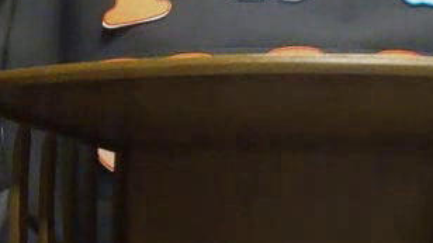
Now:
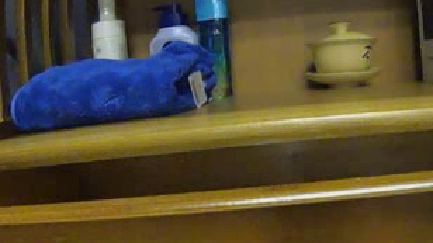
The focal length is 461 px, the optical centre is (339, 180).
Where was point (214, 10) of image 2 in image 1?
out of view
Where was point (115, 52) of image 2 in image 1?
out of view
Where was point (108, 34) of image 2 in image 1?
out of view
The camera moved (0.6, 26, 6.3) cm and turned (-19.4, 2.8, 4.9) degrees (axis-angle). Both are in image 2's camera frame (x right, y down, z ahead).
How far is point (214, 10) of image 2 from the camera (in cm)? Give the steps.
Match in image 1: out of view, so can't triangulate
Depth by eye ≈ 51.5 cm
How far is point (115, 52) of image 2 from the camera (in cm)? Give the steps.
Match in image 1: out of view, so can't triangulate
Depth by eye ≈ 52.6 cm
